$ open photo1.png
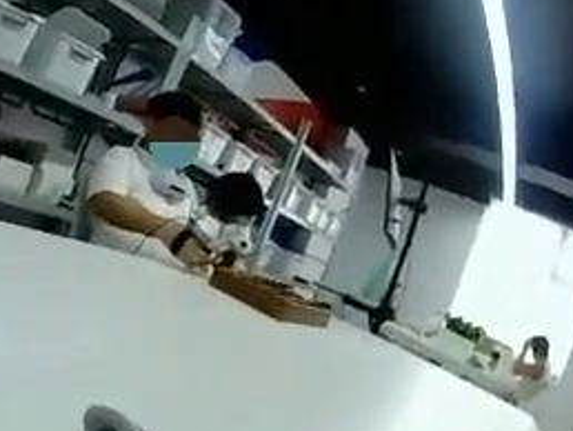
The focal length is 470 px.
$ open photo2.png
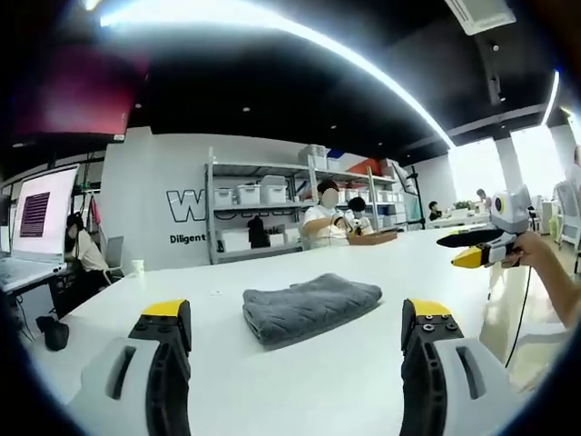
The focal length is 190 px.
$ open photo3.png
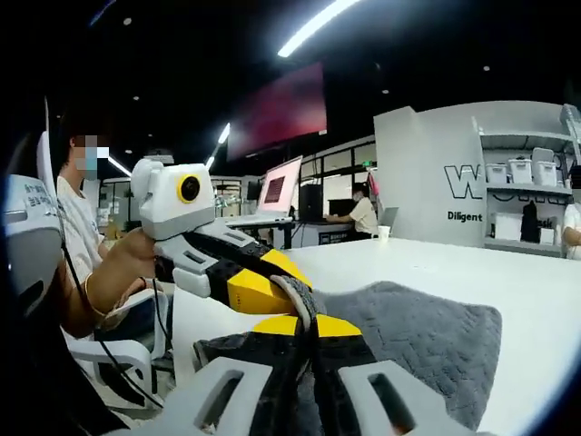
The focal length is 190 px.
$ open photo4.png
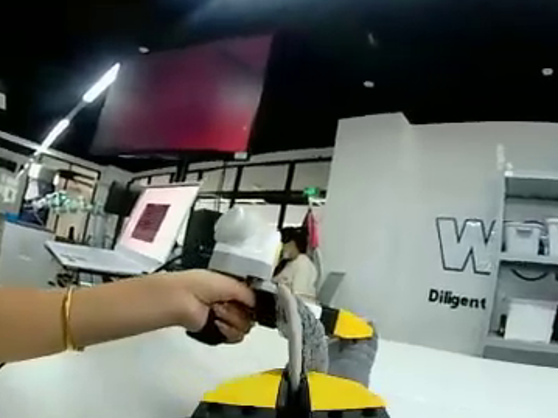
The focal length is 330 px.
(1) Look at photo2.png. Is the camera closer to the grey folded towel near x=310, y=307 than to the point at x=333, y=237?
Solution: Yes.
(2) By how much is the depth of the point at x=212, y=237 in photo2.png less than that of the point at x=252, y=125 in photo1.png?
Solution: 1.80 m.
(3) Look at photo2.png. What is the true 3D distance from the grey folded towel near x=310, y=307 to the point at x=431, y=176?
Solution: 6.41 m.
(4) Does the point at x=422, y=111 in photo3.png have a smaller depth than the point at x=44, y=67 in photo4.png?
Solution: Yes.
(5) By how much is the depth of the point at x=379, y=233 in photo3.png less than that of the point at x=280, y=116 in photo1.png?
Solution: 3.73 m.
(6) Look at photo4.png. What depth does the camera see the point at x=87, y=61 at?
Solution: 3.14 m.
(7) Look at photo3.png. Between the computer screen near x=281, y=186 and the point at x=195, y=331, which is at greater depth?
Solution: The computer screen near x=281, y=186.
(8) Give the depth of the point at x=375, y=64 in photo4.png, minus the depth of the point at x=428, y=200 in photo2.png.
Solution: -2.36 m.
